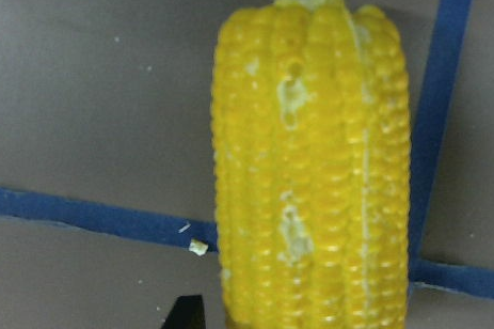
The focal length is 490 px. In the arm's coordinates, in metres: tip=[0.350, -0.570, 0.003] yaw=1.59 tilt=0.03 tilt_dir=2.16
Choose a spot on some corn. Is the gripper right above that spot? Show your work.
Corn: pixel (311, 200)
Where the gripper would land: (351, 303)
Offset right in the picture ≈ -0.013 m
Offset up in the picture ≈ 0.045 m
Picture right, in the arm's axes = (cos(yaw), sin(yaw)) = (cos(1.59), sin(1.59)) = (-0.019, 1.000)
Picture up, in the arm's axes = (-sin(yaw), cos(yaw)) = (-1.000, -0.019)
Move = offset right * picture right + offset up * picture up = -0.013 * (-0.019, 1.000) + 0.045 * (-1.000, -0.019) = (-0.045, -0.014) m
Target = tip + move = (0.350, -0.570) + (-0.045, -0.014) = (0.305, -0.584) m
Length of the move = sqrt((-0.045)^2 + (-0.014)^2) = 0.047 m
Lined up (within 0.02 m)? 0.047 >= 0.02, so no
